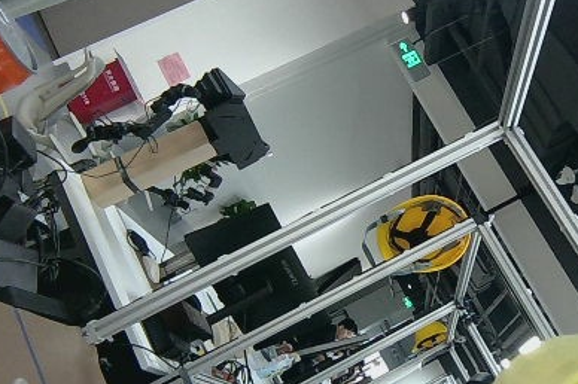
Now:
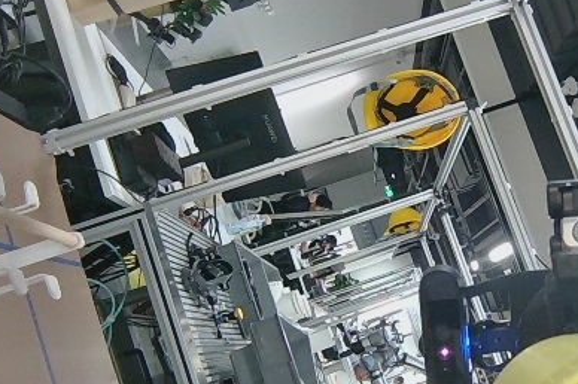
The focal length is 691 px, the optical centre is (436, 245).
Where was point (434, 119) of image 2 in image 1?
[446, 240]
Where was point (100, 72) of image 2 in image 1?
[123, 249]
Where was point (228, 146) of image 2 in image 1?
[252, 296]
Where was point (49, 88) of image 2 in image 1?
[84, 281]
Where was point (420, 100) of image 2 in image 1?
[430, 223]
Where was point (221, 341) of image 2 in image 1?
out of view
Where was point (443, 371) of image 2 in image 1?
moved
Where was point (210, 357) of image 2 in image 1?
out of view
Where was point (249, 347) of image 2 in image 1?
out of view
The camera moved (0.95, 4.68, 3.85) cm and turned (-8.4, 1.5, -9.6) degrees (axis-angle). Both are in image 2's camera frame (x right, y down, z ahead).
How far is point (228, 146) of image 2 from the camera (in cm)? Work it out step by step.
Same point in image 1: (252, 296)
Lens distortion: small
Corrected for the turn = (252, 296) rotated by (8.4, -1.5, 9.6) degrees = (234, 162)
Shift in y = 162 − 146 = 16 px
Pixels from centre = 162 − 245 = -83 px
Depth = (focal length × move down − pixels from centre × move ahead) / shift = (691 × 4.68 − (-83) × 3.85) / 16 = (3233.88 − (-319.55)) / 16 = 3553.43 / 16 = 222.1 cm
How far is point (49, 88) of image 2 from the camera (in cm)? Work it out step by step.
Same point in image 1: (84, 281)
Lens distortion: small
Corrected for the turn = (84, 281) rotated by (8.4, -1.5, 9.6) degrees = (65, 117)
Shift in y = 117 − 88 = 29 px
Pixels from centre = 117 − 245 = -128 px
Depth = (focal length × move down − pixels from centre × move ahead) / shift = (691 × 4.68 − (-128) × 3.85) / 29 = (3233.88 − (-492.8)) / 29 = 3726.68 / 29 = 128.5 cm
